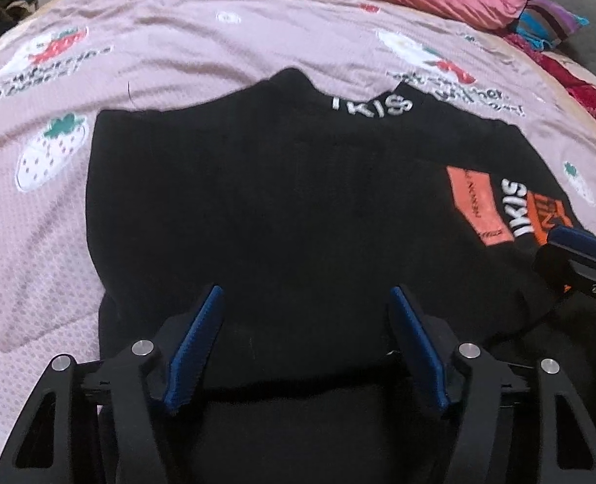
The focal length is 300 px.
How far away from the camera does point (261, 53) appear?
10.10 inches

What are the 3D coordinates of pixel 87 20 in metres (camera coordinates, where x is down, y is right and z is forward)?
(-0.329, -0.330, 0.279)

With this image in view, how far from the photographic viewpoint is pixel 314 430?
0.102 m

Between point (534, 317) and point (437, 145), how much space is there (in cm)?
15.3

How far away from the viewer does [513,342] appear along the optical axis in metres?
0.136

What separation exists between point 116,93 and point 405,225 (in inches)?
9.60

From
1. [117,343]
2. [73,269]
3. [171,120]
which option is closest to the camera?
[117,343]

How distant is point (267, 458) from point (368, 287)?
0.086 metres

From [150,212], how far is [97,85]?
0.589 ft

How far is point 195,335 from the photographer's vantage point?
8.7 cm

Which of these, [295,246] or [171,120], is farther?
[171,120]

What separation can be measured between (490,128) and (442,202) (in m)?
0.160

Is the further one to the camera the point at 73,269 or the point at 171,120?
the point at 171,120

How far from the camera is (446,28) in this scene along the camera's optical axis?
0.544 metres

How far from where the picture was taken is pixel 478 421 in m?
0.049

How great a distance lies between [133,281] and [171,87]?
0.176 m

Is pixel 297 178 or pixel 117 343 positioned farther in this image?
pixel 297 178

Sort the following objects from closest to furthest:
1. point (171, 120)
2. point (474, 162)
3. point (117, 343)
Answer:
point (117, 343)
point (171, 120)
point (474, 162)

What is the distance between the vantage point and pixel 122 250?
0.119 meters

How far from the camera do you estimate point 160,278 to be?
0.117 metres

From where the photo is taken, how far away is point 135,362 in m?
0.069

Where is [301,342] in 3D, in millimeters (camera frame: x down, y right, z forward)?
(41, 1, 118)

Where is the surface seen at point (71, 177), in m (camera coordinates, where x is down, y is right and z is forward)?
(-0.037, -0.144, 0.148)
